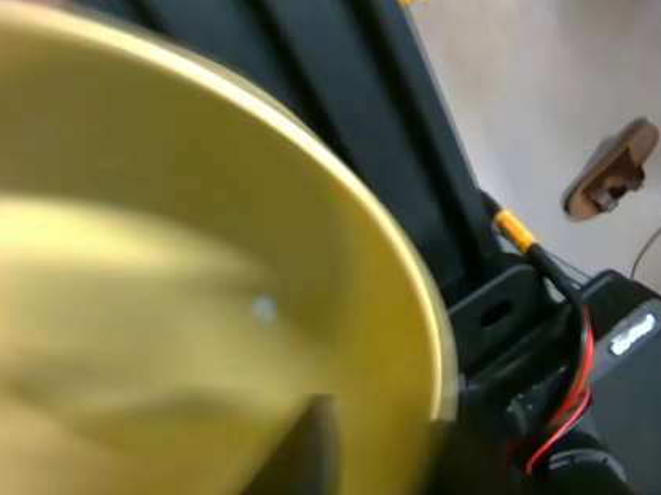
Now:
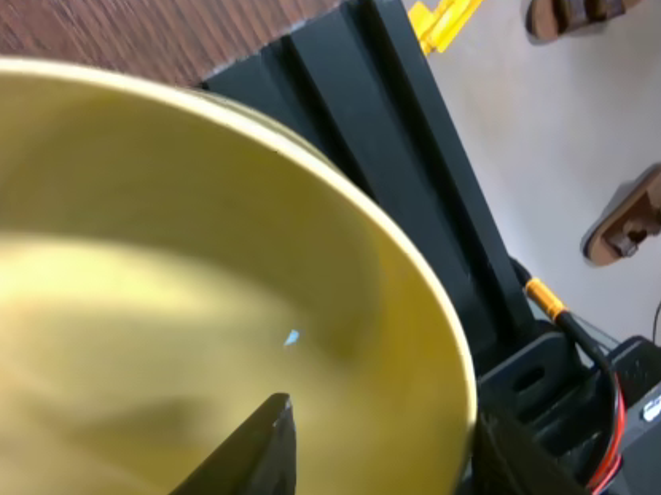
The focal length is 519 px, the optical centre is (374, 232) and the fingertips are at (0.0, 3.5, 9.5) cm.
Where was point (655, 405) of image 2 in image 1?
[624, 338]
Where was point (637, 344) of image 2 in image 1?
[609, 278]
